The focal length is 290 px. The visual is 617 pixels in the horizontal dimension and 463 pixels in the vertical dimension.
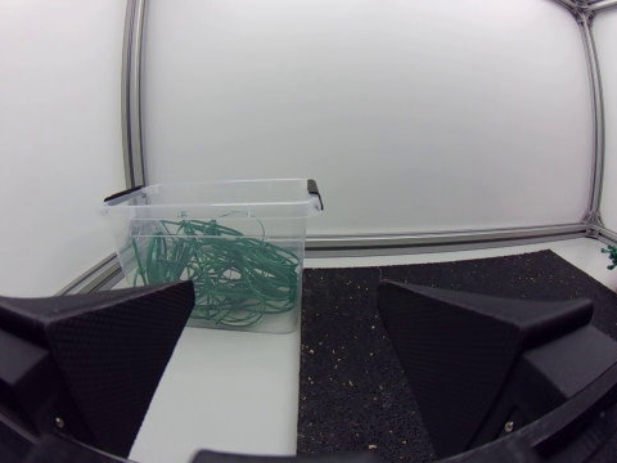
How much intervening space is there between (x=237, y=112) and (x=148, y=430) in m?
0.57

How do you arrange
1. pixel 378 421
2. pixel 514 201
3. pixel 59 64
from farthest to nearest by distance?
pixel 514 201 > pixel 59 64 > pixel 378 421

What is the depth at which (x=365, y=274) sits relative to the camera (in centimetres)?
49.9

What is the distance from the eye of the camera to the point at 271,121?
568 millimetres

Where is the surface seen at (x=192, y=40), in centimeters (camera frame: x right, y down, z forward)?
(-25.0, -41.8, 50.3)

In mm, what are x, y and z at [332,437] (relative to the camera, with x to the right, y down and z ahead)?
(23, 173, 200)

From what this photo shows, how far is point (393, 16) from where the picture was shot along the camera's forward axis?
19.50 inches

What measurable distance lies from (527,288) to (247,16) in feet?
2.51

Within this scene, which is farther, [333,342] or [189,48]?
[189,48]

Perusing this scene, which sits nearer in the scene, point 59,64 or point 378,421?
point 378,421

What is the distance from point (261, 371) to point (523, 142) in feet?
2.56

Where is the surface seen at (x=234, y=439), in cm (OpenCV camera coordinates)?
(-6.0, 18.4, 20.3)

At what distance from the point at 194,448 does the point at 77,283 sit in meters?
0.35

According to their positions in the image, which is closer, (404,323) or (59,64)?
(404,323)

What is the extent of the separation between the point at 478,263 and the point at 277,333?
417 millimetres

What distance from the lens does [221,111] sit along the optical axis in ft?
1.83

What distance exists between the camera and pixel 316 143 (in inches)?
23.04

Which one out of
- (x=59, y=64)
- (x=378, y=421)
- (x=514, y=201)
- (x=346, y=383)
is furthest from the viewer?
(x=514, y=201)

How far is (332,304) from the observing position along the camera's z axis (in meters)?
0.41

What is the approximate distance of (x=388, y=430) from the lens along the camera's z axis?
7.98 inches

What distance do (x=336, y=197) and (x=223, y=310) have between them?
363mm

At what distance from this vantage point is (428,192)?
2.040 ft

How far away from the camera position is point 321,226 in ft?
2.10
